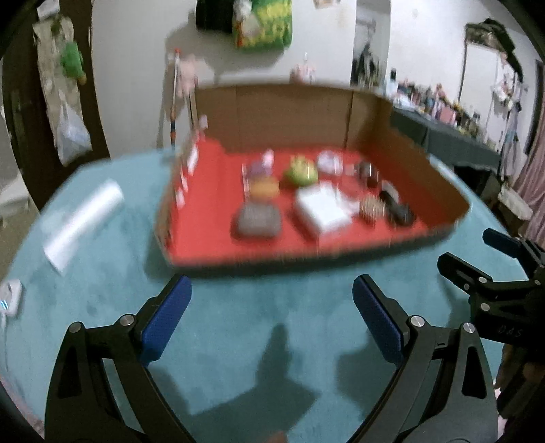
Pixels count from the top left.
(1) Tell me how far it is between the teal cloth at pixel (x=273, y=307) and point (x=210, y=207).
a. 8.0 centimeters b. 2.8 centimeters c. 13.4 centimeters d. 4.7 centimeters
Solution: c
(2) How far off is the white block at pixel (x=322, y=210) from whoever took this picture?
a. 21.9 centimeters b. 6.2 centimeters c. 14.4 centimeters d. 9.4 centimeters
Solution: a
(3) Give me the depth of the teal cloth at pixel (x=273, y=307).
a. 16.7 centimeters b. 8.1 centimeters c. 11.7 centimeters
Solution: a
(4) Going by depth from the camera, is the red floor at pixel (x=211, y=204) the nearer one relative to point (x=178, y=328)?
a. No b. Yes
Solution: a
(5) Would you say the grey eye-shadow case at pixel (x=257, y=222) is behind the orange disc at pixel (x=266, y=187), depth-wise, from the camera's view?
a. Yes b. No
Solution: b
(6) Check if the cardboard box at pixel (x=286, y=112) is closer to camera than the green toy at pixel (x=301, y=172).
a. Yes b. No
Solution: b
